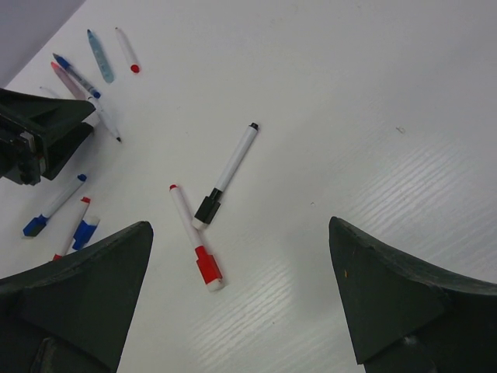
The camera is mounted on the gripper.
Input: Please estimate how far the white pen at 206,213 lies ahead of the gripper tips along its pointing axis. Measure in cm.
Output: 8.3 cm
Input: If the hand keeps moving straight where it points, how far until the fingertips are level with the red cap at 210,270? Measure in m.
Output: 0.037 m
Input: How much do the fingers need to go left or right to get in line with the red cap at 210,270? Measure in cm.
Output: 2.9 cm left
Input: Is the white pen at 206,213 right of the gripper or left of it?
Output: left
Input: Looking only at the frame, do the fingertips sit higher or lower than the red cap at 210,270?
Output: higher
